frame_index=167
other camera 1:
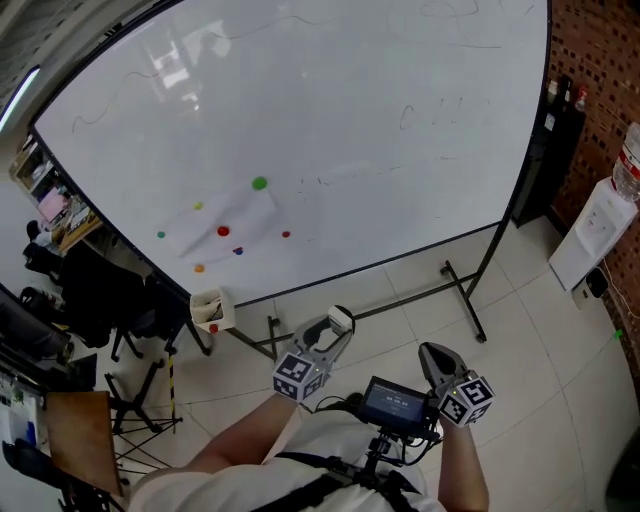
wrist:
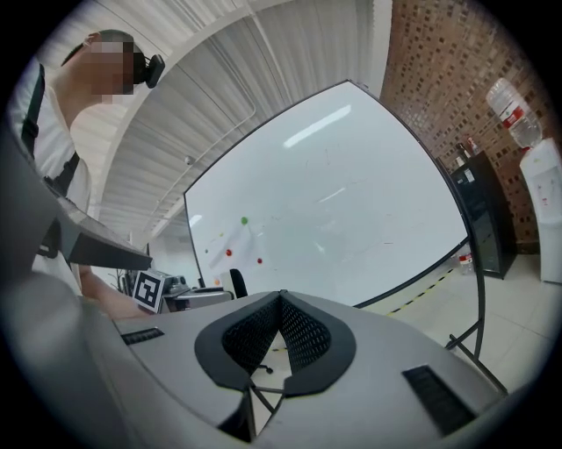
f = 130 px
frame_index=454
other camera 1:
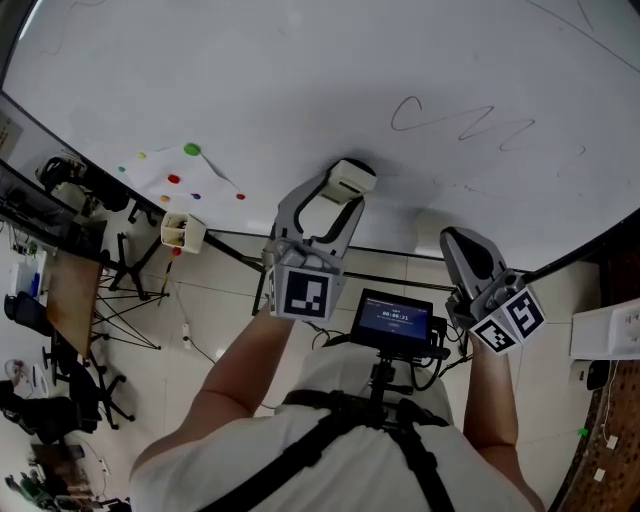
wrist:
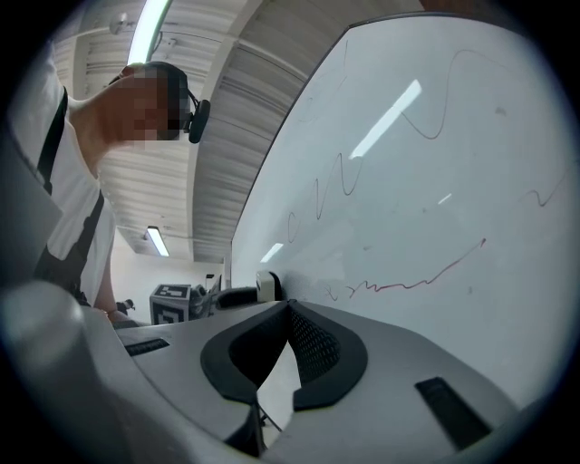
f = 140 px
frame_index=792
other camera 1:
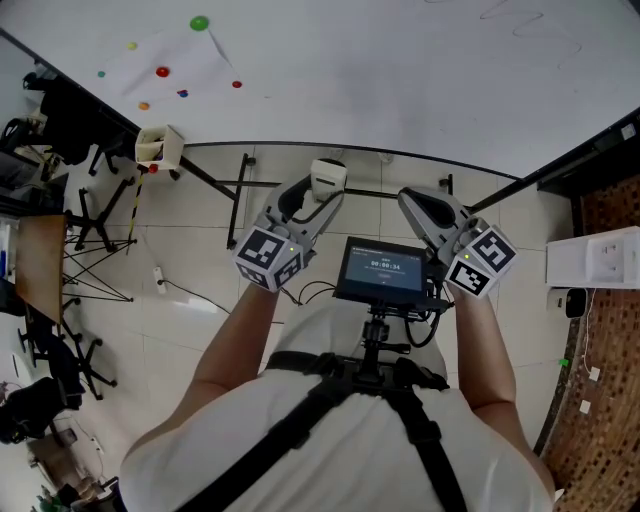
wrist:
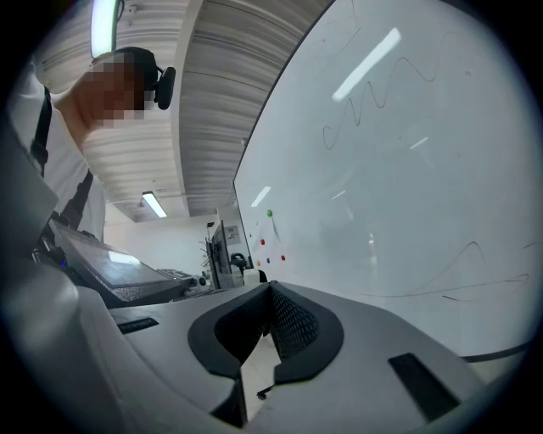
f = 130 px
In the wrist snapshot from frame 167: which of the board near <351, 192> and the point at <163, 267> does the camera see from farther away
It would be the point at <163, 267>.

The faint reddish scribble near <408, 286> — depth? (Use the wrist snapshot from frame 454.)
It's about 3.7 inches away.

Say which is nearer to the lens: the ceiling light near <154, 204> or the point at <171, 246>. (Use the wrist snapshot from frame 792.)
I'd say the ceiling light near <154, 204>.

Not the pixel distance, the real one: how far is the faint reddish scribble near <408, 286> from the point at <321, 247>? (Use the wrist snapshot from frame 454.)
Roughly 4.9 inches in a straight line.

